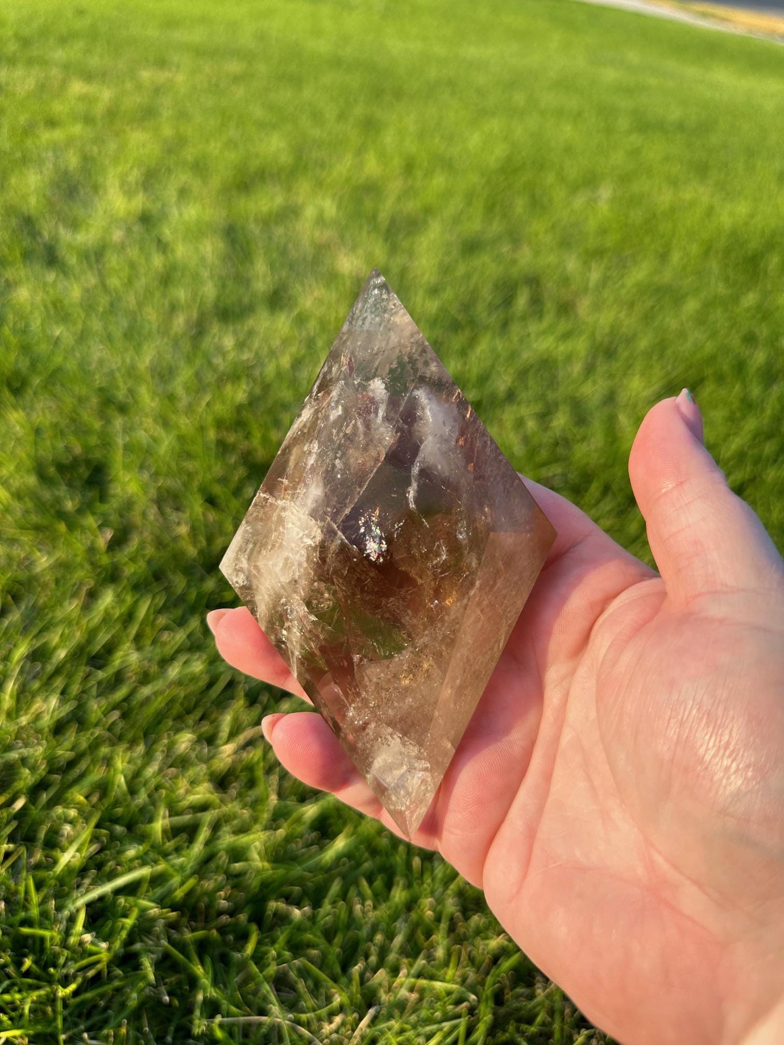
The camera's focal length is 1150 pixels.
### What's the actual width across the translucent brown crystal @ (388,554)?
Roughly 70 mm.

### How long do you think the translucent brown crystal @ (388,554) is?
Roughly 120 mm.

